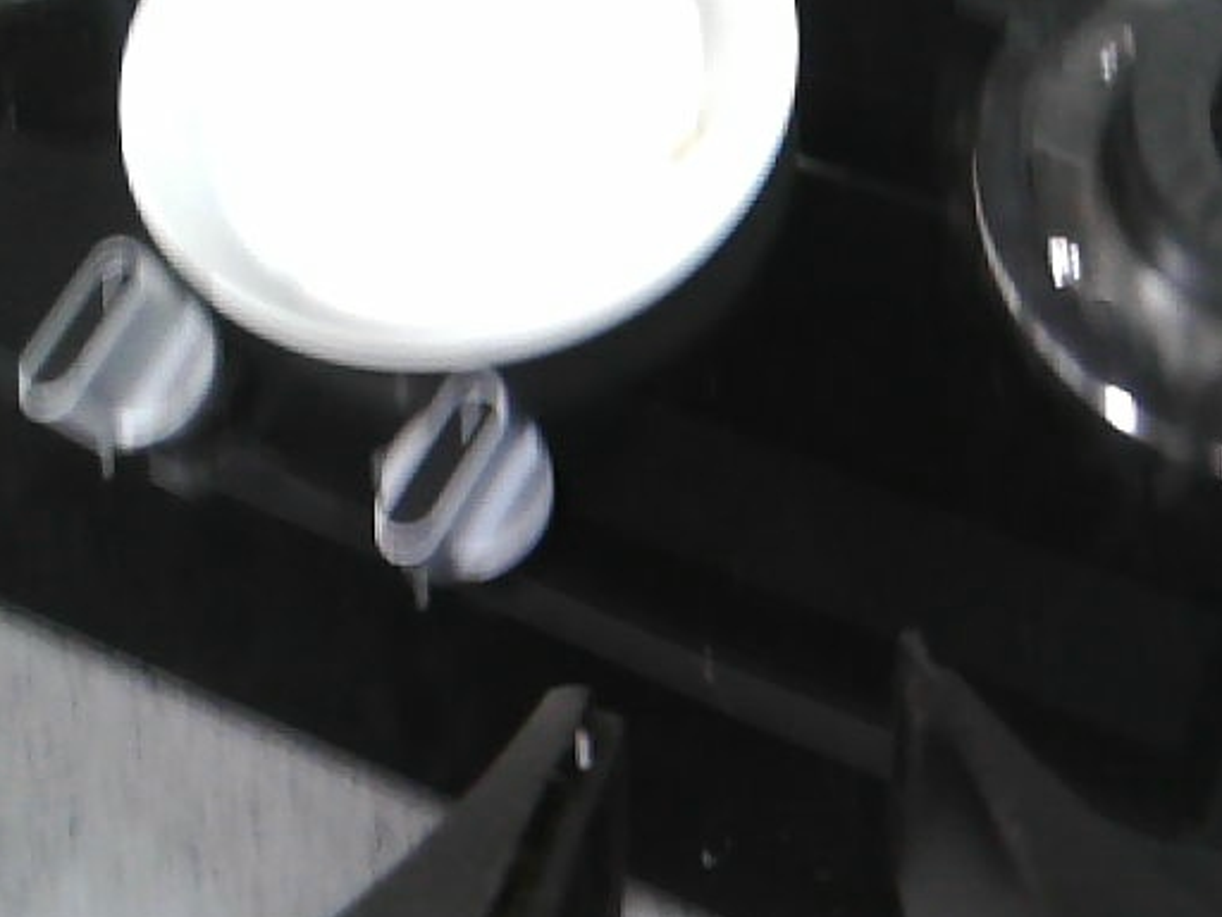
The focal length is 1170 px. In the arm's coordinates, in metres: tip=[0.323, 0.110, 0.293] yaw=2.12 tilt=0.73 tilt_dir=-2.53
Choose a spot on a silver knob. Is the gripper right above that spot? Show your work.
Silver knob: pixel (120, 364)
Going straight down, the gripper lands at: (803, 845)
Error right in the image ≈ -0.160 m
Error up in the image ≈ 0.112 m
Image right, in the arm's axes = (cos(yaw), sin(yaw)) = (cos(2.12), sin(2.12)) = (-0.522, 0.853)
Image up, in the arm's axes = (-sin(yaw), cos(yaw)) = (-0.853, -0.522)
Move = error right × image right + error up × image up = -0.160 × (-0.522, 0.853) + 0.112 × (-0.853, -0.522) = (-0.012, -0.195) m
New position = tip + move = (0.323, 0.110) + (-0.012, -0.195) = (0.311, -0.085) m
Length of the move = √((-0.012)² + (-0.195)²) = 0.195 m
Lined up (within 0.02 m)? 0.195 ≥ 0.02, so no
